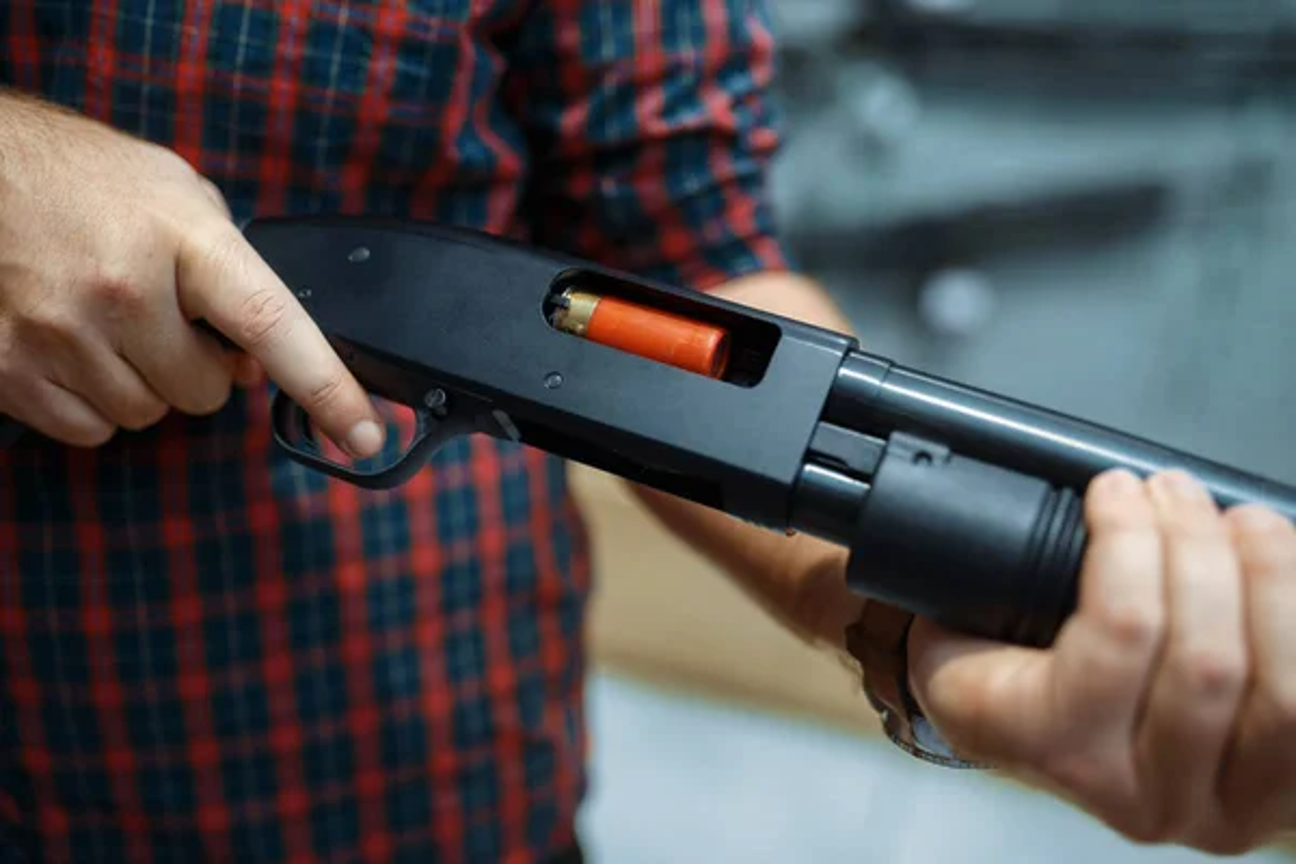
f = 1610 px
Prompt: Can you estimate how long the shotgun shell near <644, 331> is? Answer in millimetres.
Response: approx. 61 mm

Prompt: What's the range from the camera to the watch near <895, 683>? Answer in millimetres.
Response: approx. 573 mm

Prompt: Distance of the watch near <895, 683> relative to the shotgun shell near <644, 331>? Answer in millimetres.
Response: approx. 153 mm

